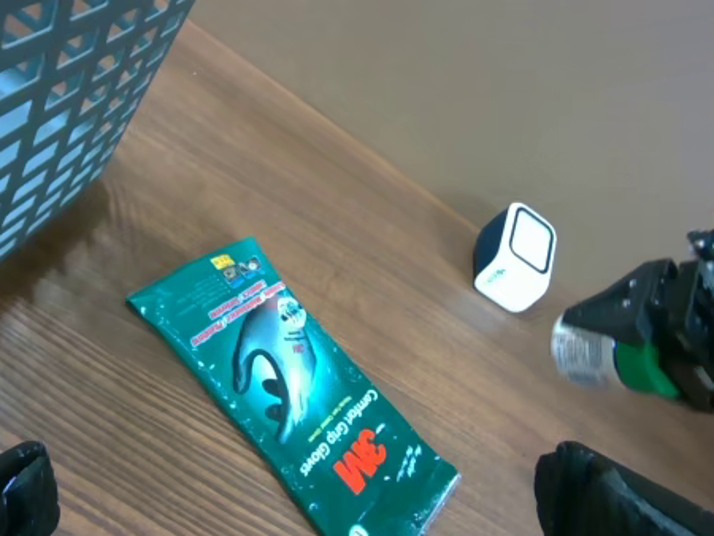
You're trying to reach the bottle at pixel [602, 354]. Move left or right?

right

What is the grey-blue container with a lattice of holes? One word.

Basket

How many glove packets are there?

Just one

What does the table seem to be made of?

It seems to be made of wood.

